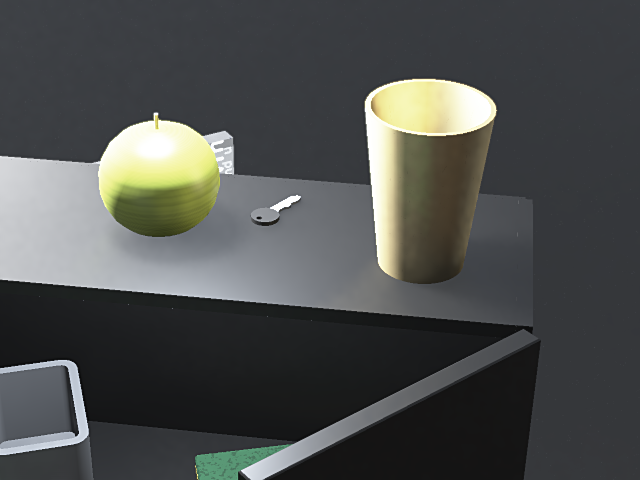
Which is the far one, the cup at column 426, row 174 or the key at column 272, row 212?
The key.
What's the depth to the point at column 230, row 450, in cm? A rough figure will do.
~102 cm.
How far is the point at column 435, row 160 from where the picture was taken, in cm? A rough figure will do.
~75 cm.
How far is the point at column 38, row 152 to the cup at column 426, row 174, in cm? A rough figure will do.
~368 cm.
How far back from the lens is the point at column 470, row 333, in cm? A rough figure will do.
~78 cm.
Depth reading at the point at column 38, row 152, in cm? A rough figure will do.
~429 cm.
